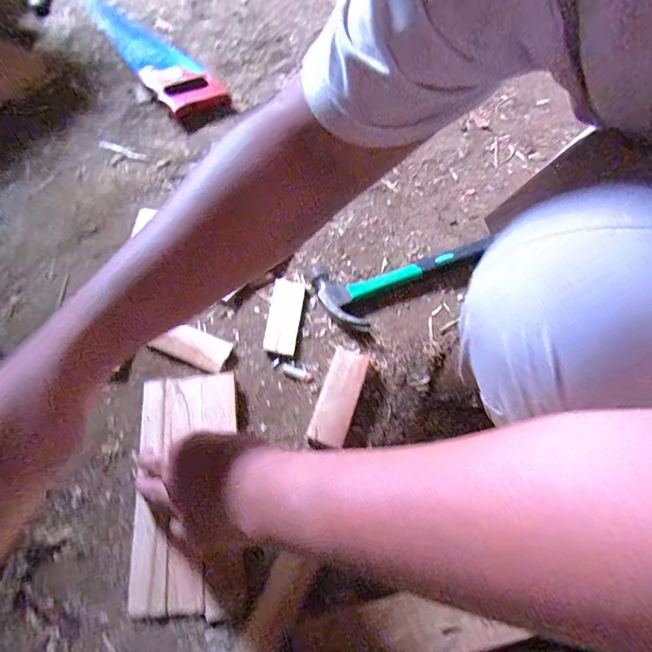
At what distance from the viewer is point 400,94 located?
26.5 centimetres

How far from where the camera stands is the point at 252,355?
44.4 centimetres

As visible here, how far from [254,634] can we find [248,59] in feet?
2.65

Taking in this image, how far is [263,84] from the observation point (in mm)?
671

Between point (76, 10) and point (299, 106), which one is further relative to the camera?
point (76, 10)

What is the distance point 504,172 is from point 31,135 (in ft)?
2.24

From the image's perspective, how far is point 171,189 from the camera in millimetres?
564

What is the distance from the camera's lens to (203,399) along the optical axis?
0.42 meters

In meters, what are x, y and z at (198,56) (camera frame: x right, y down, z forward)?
(-0.215, -0.450, 0.694)

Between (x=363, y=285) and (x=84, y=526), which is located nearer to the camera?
(x=84, y=526)

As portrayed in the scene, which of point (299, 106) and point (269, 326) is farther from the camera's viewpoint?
point (269, 326)

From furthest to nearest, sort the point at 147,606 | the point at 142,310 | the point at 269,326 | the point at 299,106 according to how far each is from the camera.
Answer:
the point at 269,326 → the point at 147,606 → the point at 299,106 → the point at 142,310

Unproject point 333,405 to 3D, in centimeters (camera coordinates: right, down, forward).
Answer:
(0.7, 8.1, 40.7)

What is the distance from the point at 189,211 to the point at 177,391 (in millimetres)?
211

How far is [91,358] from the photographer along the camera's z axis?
0.25m

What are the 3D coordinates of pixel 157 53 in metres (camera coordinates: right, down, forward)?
(-0.281, -0.450, 0.684)

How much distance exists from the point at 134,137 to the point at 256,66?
0.801 feet

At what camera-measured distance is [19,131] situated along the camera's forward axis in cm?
58.7

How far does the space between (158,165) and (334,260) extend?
11.82 inches

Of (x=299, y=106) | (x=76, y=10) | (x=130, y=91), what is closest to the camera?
(x=299, y=106)

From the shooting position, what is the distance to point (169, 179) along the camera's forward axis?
568mm

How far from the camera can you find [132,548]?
0.36 meters

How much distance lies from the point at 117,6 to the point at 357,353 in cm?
85.1
